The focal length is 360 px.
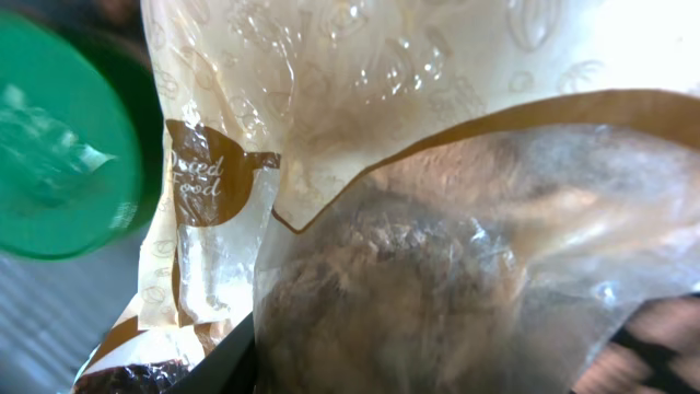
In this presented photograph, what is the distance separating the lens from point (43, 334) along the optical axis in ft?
0.69

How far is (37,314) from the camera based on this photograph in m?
0.21

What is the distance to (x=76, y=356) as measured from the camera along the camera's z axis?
0.21 meters

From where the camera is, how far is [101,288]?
0.20 metres

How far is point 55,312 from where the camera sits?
0.679ft

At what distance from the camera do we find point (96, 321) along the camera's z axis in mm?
206

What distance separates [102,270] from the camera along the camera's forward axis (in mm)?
196
